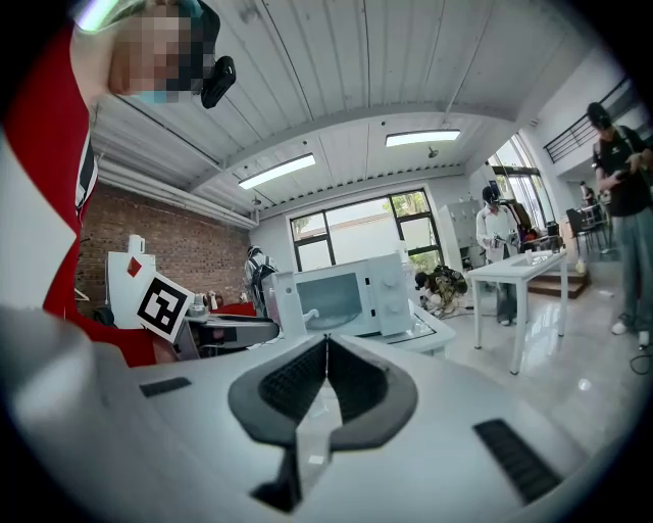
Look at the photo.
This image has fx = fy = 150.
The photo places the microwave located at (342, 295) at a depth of fifty centimetres.
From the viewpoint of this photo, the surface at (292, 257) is three hundred seventy-one centimetres away.
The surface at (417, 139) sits one hundred sixty-three centimetres from the camera.
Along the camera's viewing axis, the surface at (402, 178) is three hundred fifteen centimetres out.
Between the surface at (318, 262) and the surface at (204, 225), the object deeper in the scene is the surface at (318, 262).
